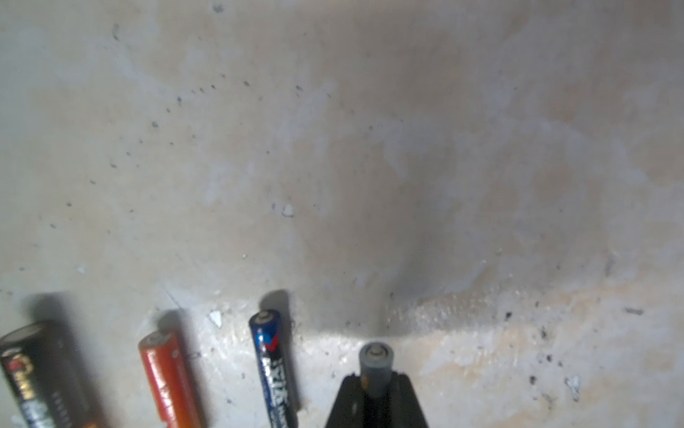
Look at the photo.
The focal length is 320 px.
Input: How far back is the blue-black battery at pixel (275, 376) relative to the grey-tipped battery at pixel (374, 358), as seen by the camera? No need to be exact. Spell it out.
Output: two centimetres
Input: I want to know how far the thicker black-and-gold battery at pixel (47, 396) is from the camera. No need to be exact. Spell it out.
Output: ten centimetres
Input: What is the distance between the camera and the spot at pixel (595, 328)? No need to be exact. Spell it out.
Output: eleven centimetres
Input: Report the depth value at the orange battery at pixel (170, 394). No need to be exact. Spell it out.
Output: eleven centimetres
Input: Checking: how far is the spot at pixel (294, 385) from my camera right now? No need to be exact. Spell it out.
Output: eleven centimetres
